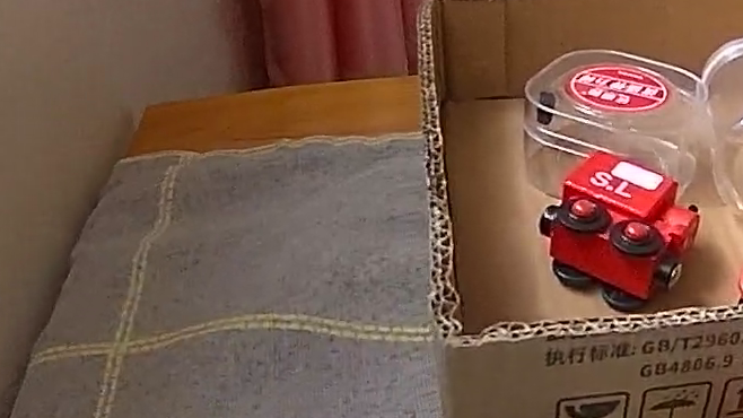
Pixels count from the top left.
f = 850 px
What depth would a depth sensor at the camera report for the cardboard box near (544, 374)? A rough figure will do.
about 22 cm

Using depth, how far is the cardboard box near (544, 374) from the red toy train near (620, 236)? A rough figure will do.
about 9 cm

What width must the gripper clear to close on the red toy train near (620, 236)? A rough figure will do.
about 5 cm

